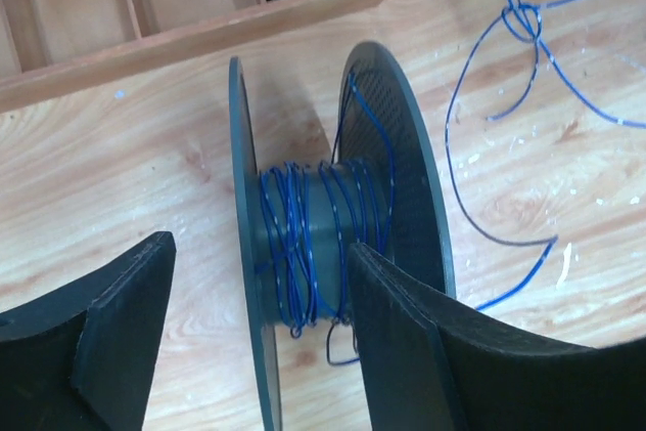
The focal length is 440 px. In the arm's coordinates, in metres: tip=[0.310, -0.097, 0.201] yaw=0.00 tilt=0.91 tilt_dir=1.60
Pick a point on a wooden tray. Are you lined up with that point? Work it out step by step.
Wooden tray: pixel (16, 20)
Spot straight below the gripper: (264, 234)
Offset right in the image ≈ -0.177 m
Offset up in the image ≈ 0.137 m
Image right, in the arm's axes = (cos(yaw), sin(yaw)) = (cos(0.00), sin(0.00)) = (1.000, 0.000)
Image up, in the arm's axes = (-sin(yaw), cos(yaw)) = (0.000, 1.000)
Move = offset right × image right + offset up × image up = -0.177 × (1.000, 0.000) + 0.137 × (0.000, 1.000) = (-0.177, 0.137) m
Goal = tip + move = (0.310, -0.097) + (-0.177, 0.137) = (0.133, 0.040) m
Distance to move = √((-0.177)² + 0.137²) = 0.224 m
Lined up (within 0.02 m)? 0.224 ≥ 0.02, so no
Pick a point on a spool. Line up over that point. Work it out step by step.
Spool: pixel (417, 249)
Spot straight below the gripper: (264, 234)
Offset right in the image ≈ 0.059 m
Offset up in the image ≈ -0.001 m
Image right, in the arm's axes = (cos(yaw), sin(yaw)) = (cos(0.00), sin(0.00)) = (1.000, 0.000)
Image up, in the arm's axes = (-sin(yaw), cos(yaw)) = (0.000, 1.000)
Move = offset right × image right + offset up × image up = 0.059 × (1.000, 0.000) + (-0.001) × (0.000, 1.000) = (0.059, -0.001) m
Goal = tip + move = (0.310, -0.097) + (0.059, -0.001) = (0.369, -0.098) m
Distance to move = √(0.059² + (-0.001)²) = 0.059 m
Lined up to begin with (within 0.02 m)? 0.059 ≥ 0.02, so no
